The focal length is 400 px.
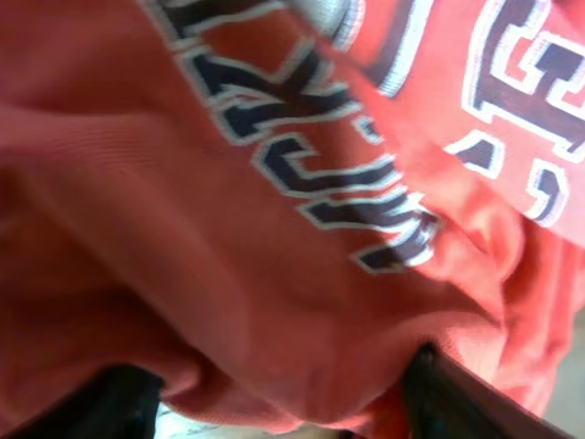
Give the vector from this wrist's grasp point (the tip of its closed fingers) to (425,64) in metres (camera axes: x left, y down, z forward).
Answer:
(-0.036, -0.072, 0.002)

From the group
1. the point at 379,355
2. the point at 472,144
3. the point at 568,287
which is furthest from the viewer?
the point at 568,287

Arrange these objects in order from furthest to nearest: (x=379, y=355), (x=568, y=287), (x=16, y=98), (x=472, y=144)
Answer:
1. (x=568, y=287)
2. (x=472, y=144)
3. (x=379, y=355)
4. (x=16, y=98)

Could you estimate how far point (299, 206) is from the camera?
0.092 meters

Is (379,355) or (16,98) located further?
(379,355)

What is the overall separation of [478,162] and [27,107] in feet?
0.363

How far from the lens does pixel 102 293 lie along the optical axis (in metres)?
0.084

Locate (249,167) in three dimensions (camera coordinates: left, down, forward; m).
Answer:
(0.010, -0.011, 0.086)

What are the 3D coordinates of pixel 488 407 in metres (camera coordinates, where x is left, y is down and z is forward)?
(-0.030, 0.029, 0.062)

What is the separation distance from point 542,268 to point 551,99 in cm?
6.4

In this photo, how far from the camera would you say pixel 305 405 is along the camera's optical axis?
0.089 meters

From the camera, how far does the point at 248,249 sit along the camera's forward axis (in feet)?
0.287

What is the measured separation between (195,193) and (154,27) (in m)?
0.033

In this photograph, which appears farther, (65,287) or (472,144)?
(472,144)

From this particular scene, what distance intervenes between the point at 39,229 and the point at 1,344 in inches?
0.98

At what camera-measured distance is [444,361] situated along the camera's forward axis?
78 millimetres

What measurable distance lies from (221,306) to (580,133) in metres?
0.118

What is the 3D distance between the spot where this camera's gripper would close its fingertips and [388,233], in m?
0.041

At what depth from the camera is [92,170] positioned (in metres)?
0.073

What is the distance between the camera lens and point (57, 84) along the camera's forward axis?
0.071 meters

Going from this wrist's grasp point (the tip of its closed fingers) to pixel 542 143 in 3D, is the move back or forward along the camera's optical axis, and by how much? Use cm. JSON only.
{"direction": "forward", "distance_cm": 2.3}

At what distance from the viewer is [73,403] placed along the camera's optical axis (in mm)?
62

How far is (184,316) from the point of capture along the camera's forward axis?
8.3 cm

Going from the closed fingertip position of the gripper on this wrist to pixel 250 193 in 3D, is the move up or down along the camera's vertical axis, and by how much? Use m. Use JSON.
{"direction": "up", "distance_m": 0.040}

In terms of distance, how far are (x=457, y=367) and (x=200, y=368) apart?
54 millimetres

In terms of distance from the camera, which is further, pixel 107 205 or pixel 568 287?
pixel 568 287

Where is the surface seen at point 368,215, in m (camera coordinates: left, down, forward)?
(-0.018, -0.001, 0.097)
